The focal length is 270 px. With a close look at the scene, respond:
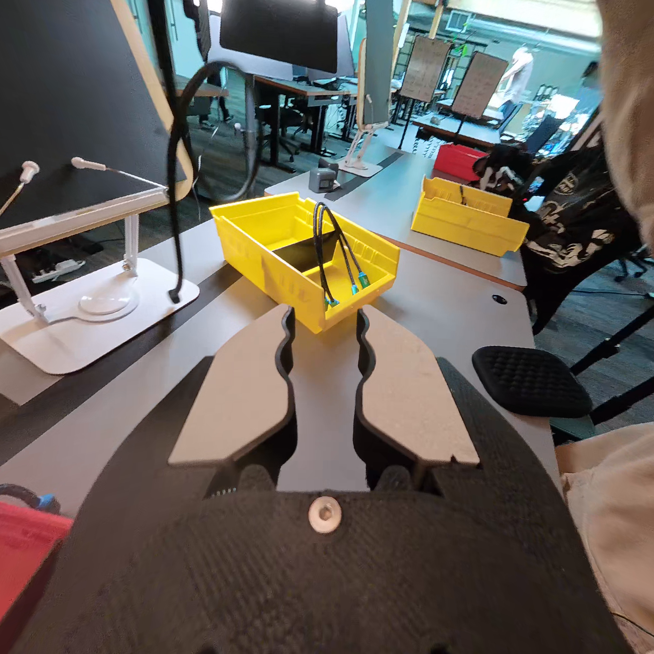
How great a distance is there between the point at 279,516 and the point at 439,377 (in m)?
0.060

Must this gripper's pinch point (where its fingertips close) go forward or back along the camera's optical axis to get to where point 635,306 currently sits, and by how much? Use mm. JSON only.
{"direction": "forward", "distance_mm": 2172}

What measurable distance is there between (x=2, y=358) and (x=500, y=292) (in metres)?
0.879

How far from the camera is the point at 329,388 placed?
0.388 meters

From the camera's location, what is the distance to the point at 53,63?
270 millimetres

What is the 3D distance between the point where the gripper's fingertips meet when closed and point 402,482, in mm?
97

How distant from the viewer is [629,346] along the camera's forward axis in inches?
74.26

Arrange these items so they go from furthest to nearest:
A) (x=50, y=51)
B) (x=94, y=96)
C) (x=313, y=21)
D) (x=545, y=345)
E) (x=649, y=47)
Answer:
1. (x=545, y=345)
2. (x=313, y=21)
3. (x=94, y=96)
4. (x=50, y=51)
5. (x=649, y=47)

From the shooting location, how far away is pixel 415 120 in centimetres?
235.8

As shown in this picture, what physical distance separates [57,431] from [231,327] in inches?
8.86

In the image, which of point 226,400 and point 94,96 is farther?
point 94,96

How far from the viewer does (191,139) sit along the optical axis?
3379mm

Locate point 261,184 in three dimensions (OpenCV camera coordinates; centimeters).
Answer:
(-66.2, -144.0, 277.2)

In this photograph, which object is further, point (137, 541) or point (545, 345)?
point (545, 345)

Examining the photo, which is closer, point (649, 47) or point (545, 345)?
point (649, 47)

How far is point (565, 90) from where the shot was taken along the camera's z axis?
4219mm

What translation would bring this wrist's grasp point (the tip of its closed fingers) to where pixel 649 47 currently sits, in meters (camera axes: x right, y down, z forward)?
(0.208, -0.171, 0.033)

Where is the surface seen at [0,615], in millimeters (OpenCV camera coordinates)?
(-238, 210, 200)

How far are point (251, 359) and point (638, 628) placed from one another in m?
0.407

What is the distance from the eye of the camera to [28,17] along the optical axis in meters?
0.253

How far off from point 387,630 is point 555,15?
7.000 meters

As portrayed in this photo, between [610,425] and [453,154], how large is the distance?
5.169ft

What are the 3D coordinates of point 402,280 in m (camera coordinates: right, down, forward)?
(0.170, -0.105, 0.617)

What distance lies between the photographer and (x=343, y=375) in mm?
407

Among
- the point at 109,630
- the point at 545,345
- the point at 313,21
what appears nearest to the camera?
the point at 109,630

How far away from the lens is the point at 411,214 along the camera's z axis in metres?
0.892

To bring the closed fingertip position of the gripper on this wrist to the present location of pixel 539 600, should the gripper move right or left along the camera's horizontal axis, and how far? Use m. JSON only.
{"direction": "right", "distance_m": 0.032}
